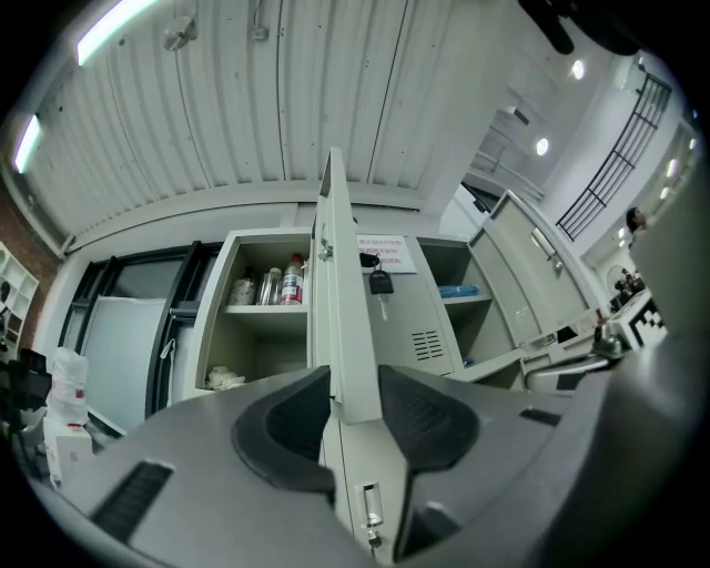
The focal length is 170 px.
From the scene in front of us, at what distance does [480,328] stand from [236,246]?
0.928m

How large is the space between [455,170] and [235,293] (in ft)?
5.230

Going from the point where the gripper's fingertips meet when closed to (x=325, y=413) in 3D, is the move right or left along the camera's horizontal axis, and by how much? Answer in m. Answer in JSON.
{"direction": "left", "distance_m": 0.024}

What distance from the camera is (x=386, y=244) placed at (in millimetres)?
498

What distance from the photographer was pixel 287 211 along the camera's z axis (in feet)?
3.996

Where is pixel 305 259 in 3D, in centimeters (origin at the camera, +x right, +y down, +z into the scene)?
(-16.8, -8.8, 57.6)

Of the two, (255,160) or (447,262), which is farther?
(255,160)

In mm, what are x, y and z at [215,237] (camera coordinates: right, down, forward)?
(-1307, -439, 1307)

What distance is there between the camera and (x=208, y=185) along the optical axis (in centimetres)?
111.9

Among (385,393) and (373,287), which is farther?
(373,287)

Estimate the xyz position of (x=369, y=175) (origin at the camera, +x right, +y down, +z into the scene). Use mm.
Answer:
(150, -963, 1337)

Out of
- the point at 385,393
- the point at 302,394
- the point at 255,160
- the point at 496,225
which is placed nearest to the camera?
the point at 302,394

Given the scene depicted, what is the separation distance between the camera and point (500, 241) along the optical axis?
43.6 centimetres

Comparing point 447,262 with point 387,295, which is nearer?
point 387,295

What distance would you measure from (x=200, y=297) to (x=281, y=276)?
126.7cm

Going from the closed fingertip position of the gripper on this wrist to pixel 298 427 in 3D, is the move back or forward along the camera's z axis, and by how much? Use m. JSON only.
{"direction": "back", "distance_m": 0.051}

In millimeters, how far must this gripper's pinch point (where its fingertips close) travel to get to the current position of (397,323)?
277

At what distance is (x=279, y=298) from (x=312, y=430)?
1.562ft

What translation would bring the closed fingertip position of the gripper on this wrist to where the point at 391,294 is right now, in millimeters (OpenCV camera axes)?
(85, -27, 297)

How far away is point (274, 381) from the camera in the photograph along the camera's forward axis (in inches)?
2.57

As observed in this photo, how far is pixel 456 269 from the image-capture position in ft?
2.261

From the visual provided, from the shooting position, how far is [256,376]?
556mm

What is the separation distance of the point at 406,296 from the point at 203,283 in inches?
67.59

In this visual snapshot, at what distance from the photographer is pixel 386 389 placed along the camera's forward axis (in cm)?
8.7

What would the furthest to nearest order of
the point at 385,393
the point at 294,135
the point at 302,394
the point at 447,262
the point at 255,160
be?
the point at 255,160 → the point at 294,135 → the point at 447,262 → the point at 385,393 → the point at 302,394

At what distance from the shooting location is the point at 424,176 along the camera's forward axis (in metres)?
1.312

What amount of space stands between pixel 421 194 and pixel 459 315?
1273 mm
